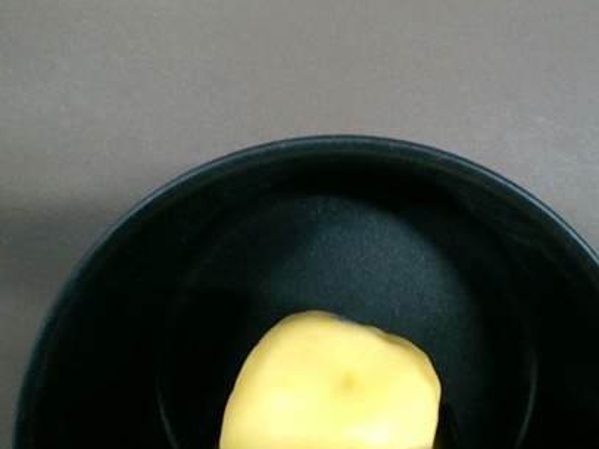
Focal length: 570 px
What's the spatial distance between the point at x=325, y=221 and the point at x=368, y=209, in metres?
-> 0.017 m.
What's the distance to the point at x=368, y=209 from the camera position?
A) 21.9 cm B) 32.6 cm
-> A)
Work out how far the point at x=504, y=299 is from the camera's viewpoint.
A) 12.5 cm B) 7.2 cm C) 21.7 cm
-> C)
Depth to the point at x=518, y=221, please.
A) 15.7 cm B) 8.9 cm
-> A)
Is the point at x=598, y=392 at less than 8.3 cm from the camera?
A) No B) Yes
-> A)
